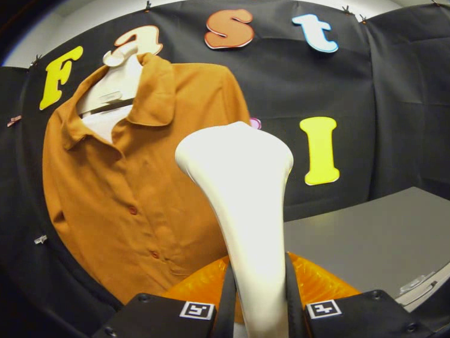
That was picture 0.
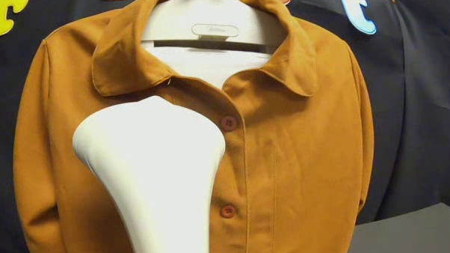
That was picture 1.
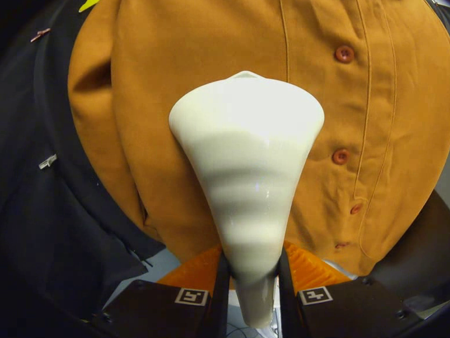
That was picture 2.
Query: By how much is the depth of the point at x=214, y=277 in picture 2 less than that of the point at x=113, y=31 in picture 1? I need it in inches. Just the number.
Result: 4.3
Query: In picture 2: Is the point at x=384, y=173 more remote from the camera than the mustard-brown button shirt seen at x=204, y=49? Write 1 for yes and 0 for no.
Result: 1
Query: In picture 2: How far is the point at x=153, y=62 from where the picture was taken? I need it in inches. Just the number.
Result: 3.9
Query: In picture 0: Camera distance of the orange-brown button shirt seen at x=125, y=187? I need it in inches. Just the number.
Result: 11.0
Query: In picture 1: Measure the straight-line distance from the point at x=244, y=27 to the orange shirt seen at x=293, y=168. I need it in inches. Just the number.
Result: 7.2
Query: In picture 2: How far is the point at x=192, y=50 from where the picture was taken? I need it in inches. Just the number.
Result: 3.8
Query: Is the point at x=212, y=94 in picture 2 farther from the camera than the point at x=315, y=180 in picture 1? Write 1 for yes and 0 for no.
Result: 0
